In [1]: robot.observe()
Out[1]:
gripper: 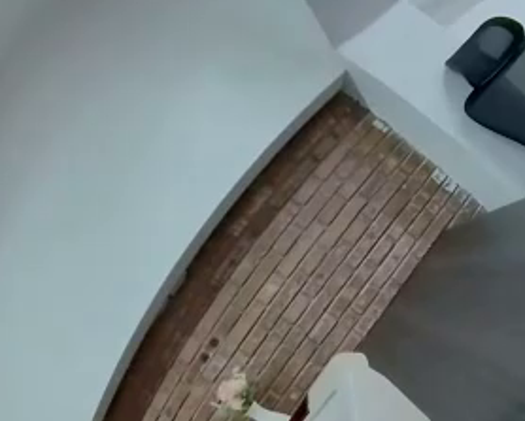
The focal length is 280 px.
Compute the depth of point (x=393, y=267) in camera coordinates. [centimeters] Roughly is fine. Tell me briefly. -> 102 centimeters, roughly.
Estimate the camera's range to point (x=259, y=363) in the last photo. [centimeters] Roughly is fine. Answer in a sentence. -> It's 103 centimeters away.
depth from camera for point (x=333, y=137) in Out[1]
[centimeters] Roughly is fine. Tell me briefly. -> Roughly 120 centimeters from the viewpoint.
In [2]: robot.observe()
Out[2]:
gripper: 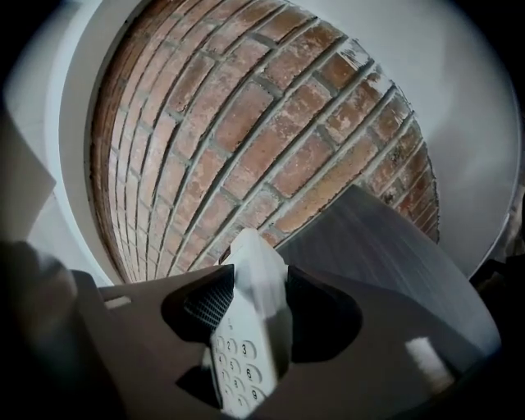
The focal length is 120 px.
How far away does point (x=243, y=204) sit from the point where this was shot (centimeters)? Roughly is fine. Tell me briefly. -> 24 centimeters.
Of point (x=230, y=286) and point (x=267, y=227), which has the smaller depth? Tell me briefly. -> point (x=230, y=286)
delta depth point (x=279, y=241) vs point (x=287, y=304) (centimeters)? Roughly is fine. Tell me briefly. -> 19 centimeters behind.
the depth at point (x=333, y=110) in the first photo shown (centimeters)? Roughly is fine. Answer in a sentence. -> I'd estimate 123 centimeters.
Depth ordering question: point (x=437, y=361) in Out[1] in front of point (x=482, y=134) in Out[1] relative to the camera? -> yep
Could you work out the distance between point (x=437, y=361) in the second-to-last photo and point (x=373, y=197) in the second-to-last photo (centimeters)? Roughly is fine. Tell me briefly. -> 79 centimeters or so.
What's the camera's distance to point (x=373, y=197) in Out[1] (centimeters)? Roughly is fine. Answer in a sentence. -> It's roughly 111 centimeters from the lens.
